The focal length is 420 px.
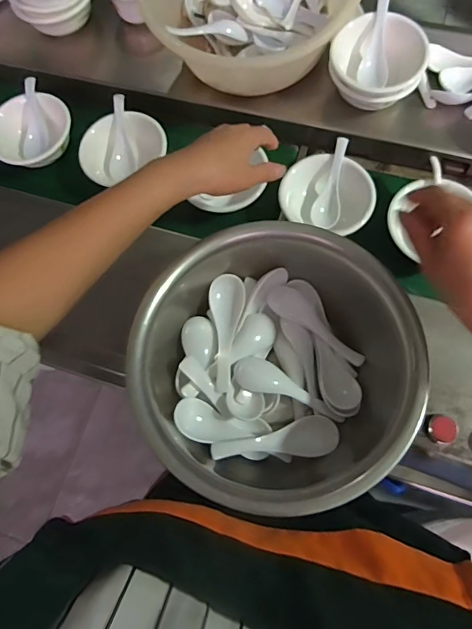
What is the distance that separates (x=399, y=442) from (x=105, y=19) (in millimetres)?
686

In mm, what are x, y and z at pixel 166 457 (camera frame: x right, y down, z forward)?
(-53, 109, 335)

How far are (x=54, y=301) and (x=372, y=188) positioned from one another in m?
0.372

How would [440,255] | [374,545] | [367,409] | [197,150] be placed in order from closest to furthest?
[374,545] < [440,255] < [197,150] < [367,409]

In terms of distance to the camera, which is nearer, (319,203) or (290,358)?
(290,358)

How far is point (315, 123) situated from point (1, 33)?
0.513 m

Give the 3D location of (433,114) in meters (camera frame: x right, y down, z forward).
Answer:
(0.260, -0.264, 0.533)

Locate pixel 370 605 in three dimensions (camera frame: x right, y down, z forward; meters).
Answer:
(0.072, 0.155, 0.233)

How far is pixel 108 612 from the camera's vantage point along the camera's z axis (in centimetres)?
20.2

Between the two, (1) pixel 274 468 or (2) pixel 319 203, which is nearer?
(1) pixel 274 468

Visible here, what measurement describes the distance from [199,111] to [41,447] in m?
1.076

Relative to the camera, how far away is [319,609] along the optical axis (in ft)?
0.741

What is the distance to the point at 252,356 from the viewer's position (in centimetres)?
42.7

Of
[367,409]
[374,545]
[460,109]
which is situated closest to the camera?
[374,545]

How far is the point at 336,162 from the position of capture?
0.510 meters

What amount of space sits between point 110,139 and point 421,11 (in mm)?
1750

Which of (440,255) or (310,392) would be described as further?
(310,392)

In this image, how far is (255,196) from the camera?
0.519m

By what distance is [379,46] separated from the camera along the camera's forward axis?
1.634ft

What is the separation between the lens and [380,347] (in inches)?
16.00

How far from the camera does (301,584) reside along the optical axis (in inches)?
9.30

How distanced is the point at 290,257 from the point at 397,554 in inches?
10.76

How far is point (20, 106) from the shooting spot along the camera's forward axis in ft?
1.907
